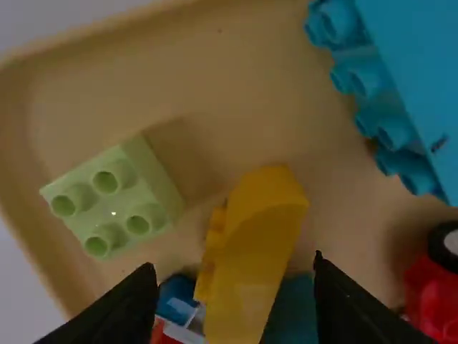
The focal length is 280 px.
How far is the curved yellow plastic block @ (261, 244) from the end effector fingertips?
~21 mm
